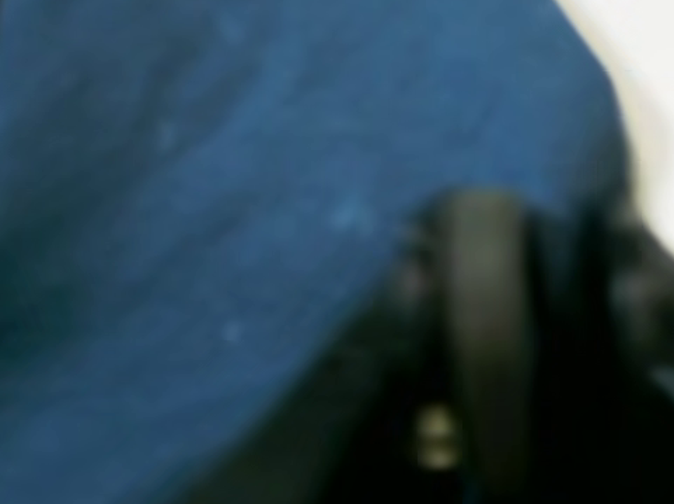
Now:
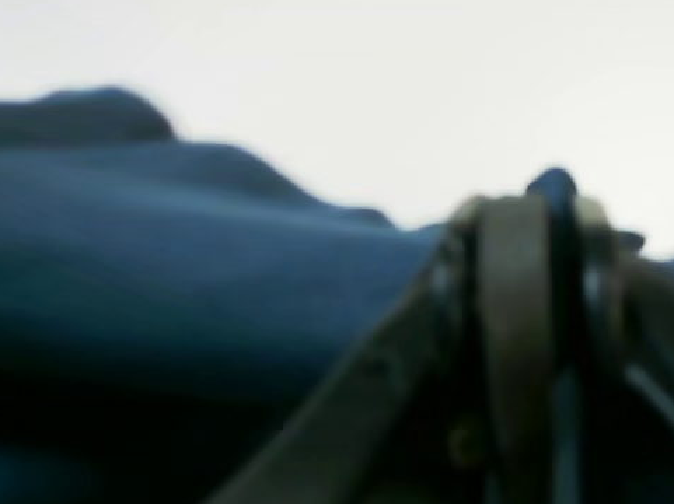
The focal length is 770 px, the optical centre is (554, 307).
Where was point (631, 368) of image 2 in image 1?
on the gripper
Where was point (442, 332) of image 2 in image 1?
on the gripper
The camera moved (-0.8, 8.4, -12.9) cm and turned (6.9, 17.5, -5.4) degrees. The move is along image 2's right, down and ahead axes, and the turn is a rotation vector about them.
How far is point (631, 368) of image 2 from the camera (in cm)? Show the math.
Match in image 1: it moves with the camera, so can't triangulate
Estimated depth ≈ 8.9 cm
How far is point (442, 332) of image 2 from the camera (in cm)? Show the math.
Match in image 1: it moves with the camera, so can't triangulate
Estimated depth ≈ 9.2 cm
